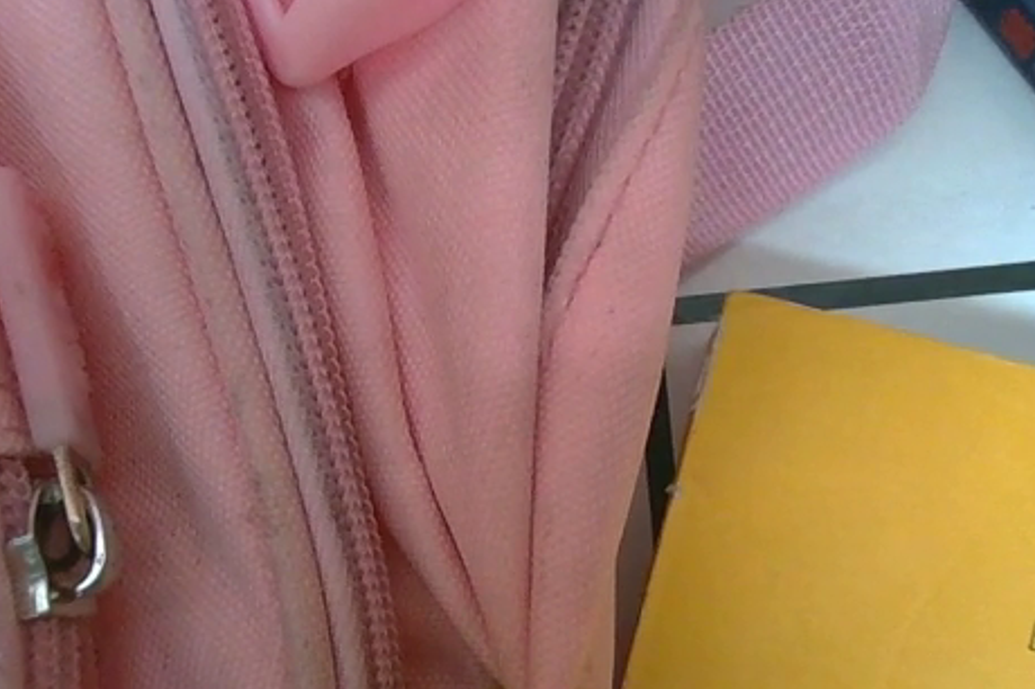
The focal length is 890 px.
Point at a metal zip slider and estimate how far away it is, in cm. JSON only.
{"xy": [61, 557], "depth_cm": 7.8}
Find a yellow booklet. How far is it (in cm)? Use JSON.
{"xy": [950, 595], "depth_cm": 10.3}
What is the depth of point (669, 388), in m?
0.124
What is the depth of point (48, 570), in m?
0.077
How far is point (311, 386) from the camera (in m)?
0.087
